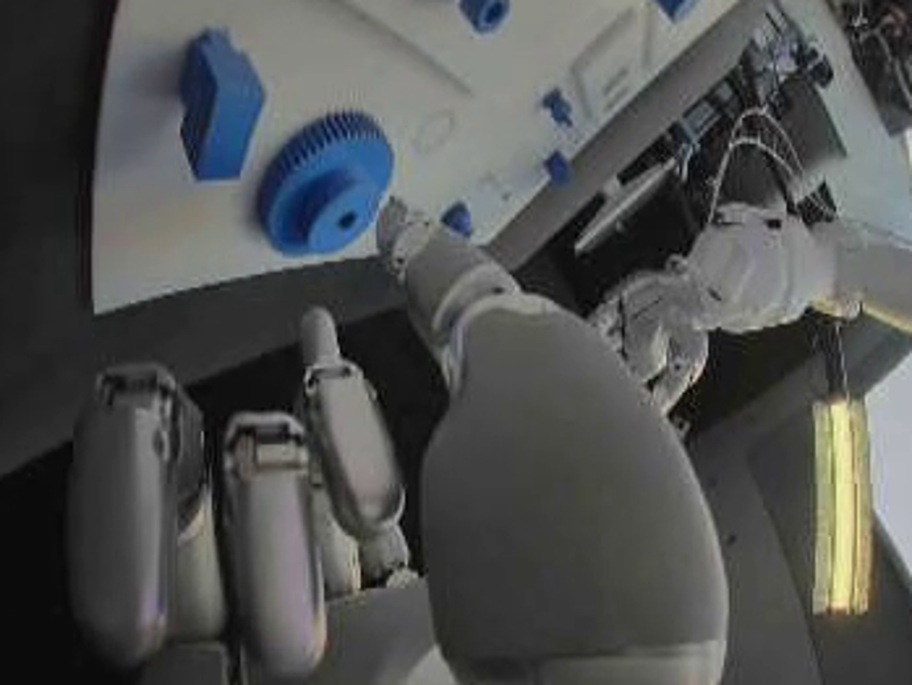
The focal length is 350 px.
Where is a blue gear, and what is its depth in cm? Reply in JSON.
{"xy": [325, 184], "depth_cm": 12.0}
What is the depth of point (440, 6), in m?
0.084
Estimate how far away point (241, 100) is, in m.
0.062
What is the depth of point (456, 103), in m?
0.151
